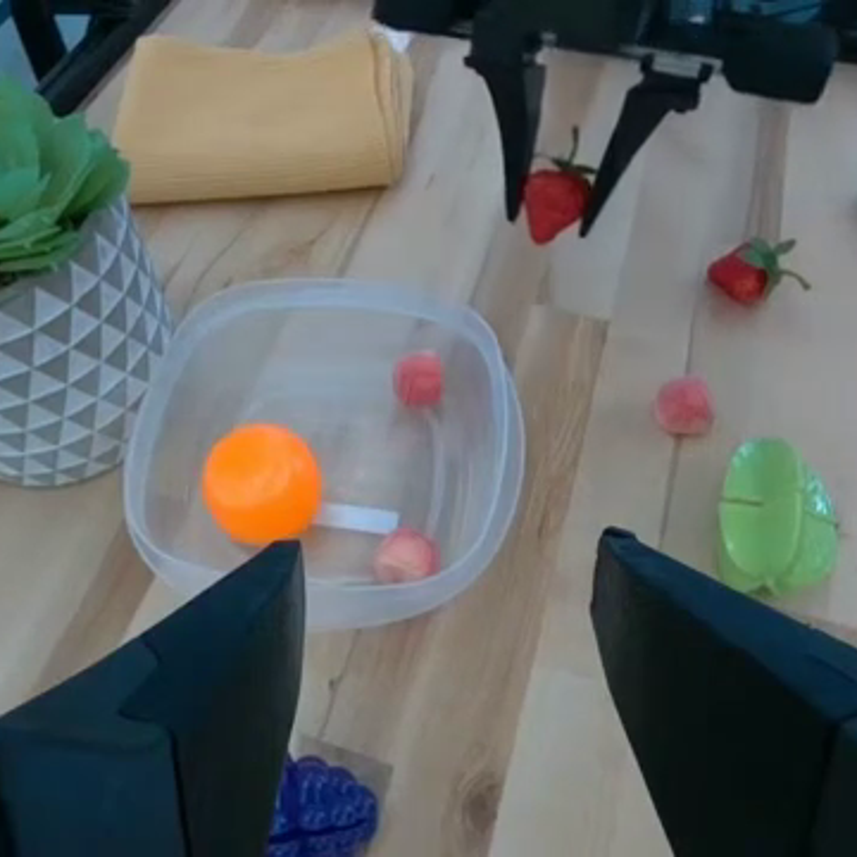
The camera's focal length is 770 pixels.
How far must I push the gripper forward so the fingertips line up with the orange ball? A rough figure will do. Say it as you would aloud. twenty-one centimetres
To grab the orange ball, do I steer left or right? left
